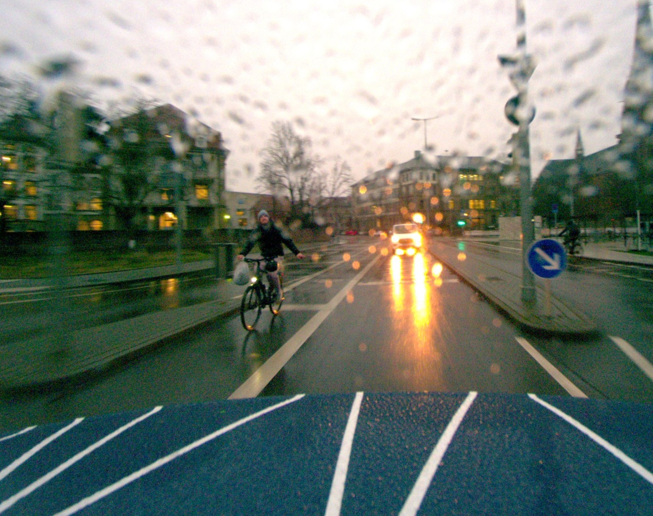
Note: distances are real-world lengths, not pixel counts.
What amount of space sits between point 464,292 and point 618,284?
4.12 m

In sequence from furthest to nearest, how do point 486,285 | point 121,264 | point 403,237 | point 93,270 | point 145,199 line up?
point 145,199, point 403,237, point 121,264, point 93,270, point 486,285

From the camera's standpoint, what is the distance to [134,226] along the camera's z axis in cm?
4308

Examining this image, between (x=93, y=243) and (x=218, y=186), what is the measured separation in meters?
18.6

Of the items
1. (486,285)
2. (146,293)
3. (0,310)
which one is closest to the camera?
(486,285)

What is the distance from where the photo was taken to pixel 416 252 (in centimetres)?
2269

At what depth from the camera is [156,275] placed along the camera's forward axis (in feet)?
50.9

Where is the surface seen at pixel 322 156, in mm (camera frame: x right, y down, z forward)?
(-348, -18730, 60404)

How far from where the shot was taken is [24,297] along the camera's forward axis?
11.5 meters

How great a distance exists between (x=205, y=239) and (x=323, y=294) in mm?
38212

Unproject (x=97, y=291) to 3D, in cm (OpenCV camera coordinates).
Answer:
(-780, 108, 1272)

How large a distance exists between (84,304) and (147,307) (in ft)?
7.46

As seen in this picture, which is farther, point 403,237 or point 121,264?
point 403,237

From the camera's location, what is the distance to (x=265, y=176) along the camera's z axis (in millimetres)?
75625

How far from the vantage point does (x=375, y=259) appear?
18.6m

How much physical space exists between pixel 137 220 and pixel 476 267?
42420 millimetres

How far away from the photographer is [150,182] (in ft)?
146

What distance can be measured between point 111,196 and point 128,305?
39009 millimetres

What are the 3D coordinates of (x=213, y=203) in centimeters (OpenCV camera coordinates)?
(-1701, -857, 5350)

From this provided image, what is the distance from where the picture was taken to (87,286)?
1318 centimetres

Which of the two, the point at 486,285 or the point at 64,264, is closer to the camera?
the point at 486,285

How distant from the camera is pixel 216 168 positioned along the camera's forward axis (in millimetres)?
53403

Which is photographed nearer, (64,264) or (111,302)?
(111,302)
